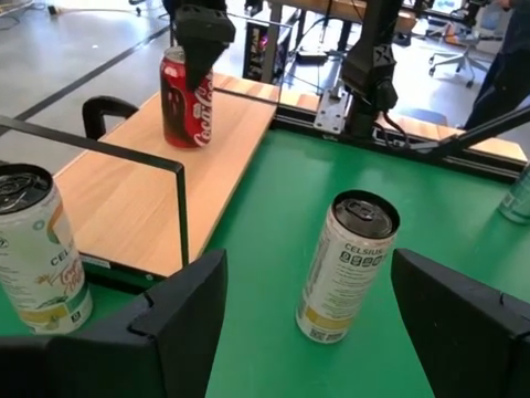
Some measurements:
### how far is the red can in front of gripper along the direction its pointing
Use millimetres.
approximately 378 millimetres

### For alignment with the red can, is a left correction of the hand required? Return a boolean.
true

